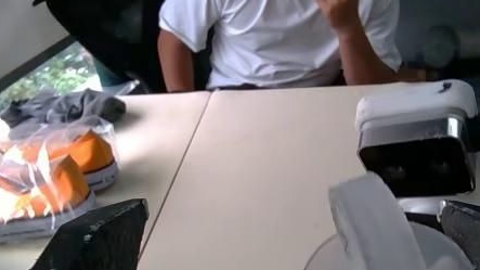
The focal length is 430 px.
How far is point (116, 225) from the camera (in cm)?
8.3
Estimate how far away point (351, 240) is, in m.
0.084
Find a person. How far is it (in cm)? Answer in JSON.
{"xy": [285, 10], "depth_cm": 95.9}
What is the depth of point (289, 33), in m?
0.984
